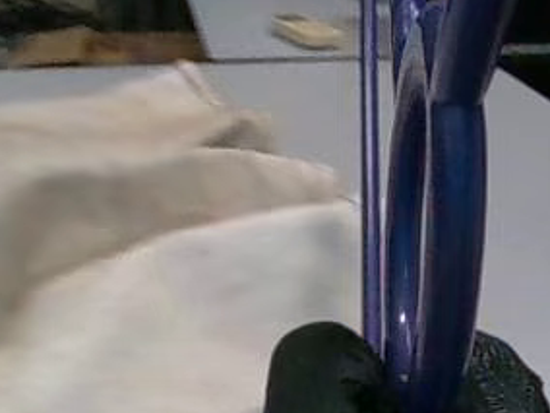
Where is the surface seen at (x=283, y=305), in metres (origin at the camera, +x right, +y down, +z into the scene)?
(0.004, 0.046, 0.357)

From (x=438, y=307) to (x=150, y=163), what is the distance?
1.287 ft

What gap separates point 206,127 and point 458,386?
1.620 feet

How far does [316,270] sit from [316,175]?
0.133m

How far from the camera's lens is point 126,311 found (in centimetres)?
35.5

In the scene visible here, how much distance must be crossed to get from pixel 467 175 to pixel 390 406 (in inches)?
0.96

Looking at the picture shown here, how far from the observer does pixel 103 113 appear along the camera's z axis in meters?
0.612

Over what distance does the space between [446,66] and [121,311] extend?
12.25 inches

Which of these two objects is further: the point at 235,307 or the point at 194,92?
the point at 194,92

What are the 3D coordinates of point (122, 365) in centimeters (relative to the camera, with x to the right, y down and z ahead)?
(-6.5, 6.9, 33.5)

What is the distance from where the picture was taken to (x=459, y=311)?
65mm

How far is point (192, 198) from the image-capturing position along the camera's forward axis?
17.90 inches

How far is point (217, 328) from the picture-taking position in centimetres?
35.2

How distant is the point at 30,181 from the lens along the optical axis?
0.411m

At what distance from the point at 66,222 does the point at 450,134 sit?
1.240 feet

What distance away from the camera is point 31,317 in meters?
0.369

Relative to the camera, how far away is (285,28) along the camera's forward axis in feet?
3.281

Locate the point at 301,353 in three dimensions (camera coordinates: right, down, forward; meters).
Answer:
(0.003, 0.015, 0.080)

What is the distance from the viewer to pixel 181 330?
35.0 cm
